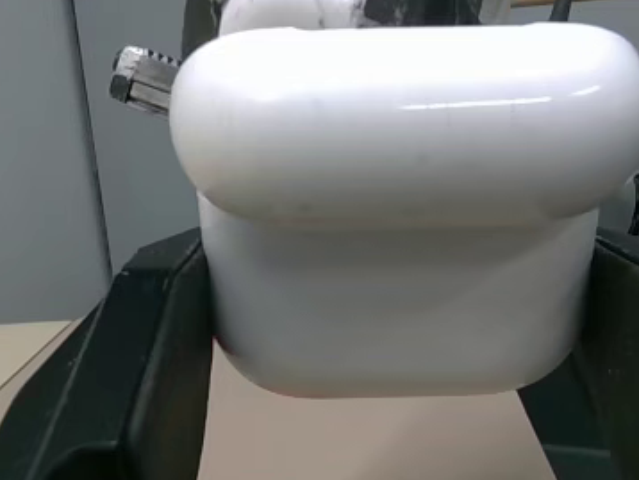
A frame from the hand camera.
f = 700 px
How wide does the hand have to open to take the case near (x=416, y=215)?
Answer: approx. 45 millimeters
The case near (x=416, y=215) is how far from the camera?
Answer: approx. 74 millimeters
